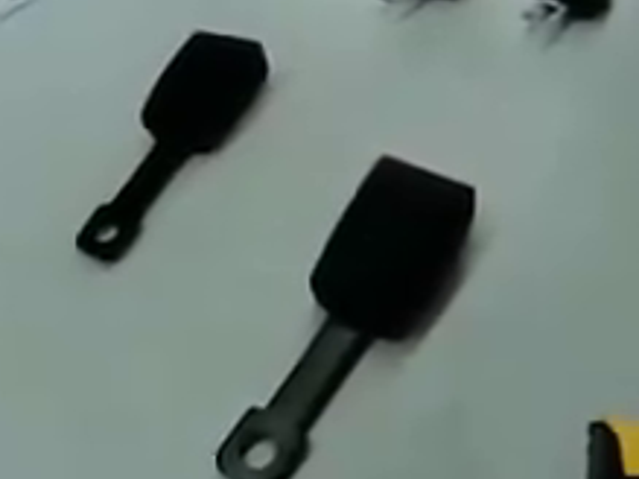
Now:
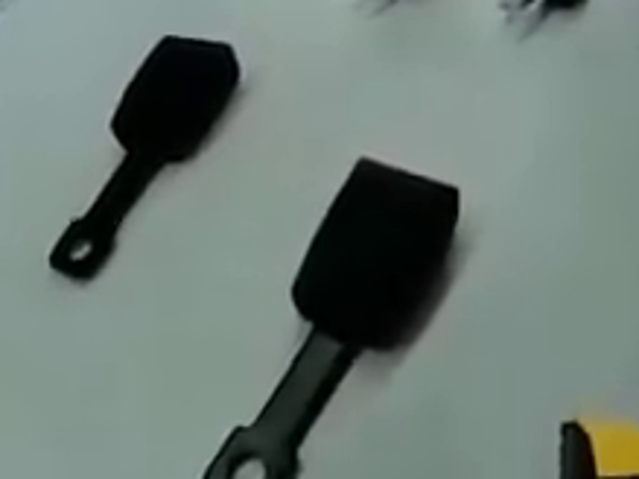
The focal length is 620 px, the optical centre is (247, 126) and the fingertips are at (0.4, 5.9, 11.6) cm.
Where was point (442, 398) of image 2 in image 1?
[455, 390]
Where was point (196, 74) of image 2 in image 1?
[226, 69]
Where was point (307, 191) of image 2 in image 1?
[328, 186]
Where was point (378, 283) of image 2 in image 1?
[394, 276]
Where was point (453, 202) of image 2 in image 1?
[470, 202]
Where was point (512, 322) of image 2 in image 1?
[523, 320]
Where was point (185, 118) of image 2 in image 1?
[213, 111]
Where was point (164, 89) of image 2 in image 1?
[194, 82]
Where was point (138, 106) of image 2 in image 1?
[168, 98]
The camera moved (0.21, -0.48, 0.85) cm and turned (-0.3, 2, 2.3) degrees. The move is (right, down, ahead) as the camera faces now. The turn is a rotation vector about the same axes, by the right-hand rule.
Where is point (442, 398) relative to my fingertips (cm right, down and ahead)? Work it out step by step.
In image 1: (455, 390)
Lens distortion: significant, but it mostly cancels in the depth
With the camera's turn undone = (455, 390) rotated by (0.3, -2, -2.3) degrees = (441, 375)
Shift in y = 375 − 398 = -23 px
Pixels from centre = 375 − 126 = 249 px
Depth = (focal length × move down − pixels from centre × move ahead) ÷ shift = (620 × (-0.48) − 249 × 0.85) ÷ (-23) = (-297.6 − 211.65) ÷ (-23) = -509.25 ÷ (-23) = 22.1 cm
Right of the camera ≈ 7.8 cm
Down from the camera ≈ 10.9 cm
Offset = (right, down, depth) − fingertips = (7.8, 10.9, 22.1) − (0.4, 5.9, 11.6) = (7.4, 5.0, 10.5) cm
Between the fingers? no
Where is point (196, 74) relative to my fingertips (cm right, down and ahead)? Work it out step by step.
In image 1: (226, 69)
Lens distortion: small
With the camera's turn undone = (226, 69) rotated by (0.3, -2, -2.3) degrees = (202, 67)
Shift in y = 67 − 74 = -7 px, too small to triangulate
Estimated depth ≈ 34.2 cm
Right of the camera = (x − centre x) × depth ÷ focal length = (196 − 247) × 34.2 ÷ 620 = -2.8 cm
Down from the camera = (y − centre y) × depth ÷ focal length = (74 − 126) × 34.2 ÷ 620 = -2.9 cm
Offset = (right, down, depth) − fingertips = (-2.8, -2.9, 34.2) − (0.4, 5.9, 11.6) = (-3.2, -8.8, 22.6) cm
Between the fingers? no
